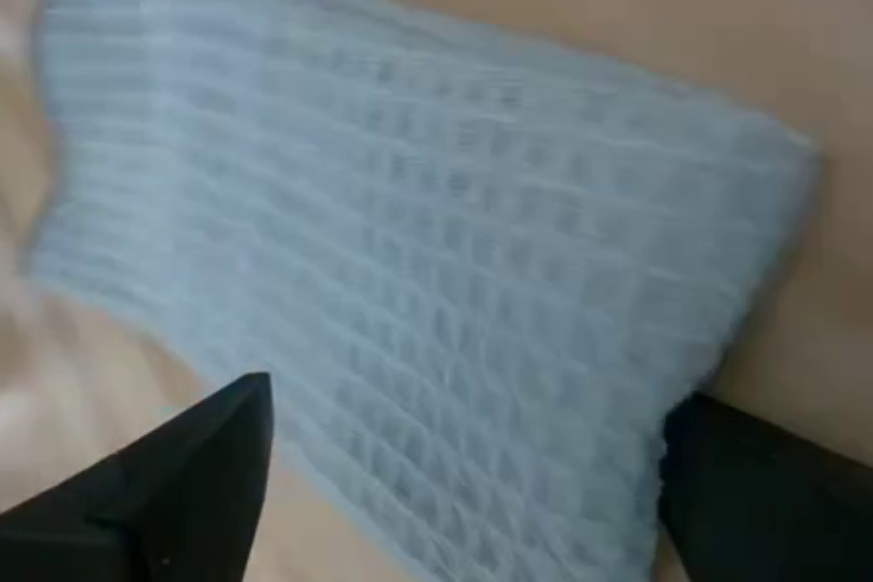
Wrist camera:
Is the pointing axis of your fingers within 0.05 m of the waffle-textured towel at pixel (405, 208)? yes
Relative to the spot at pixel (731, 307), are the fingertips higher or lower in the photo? lower
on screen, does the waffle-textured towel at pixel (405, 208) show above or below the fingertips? above
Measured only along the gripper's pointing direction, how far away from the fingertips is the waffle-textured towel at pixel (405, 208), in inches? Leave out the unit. 0.8
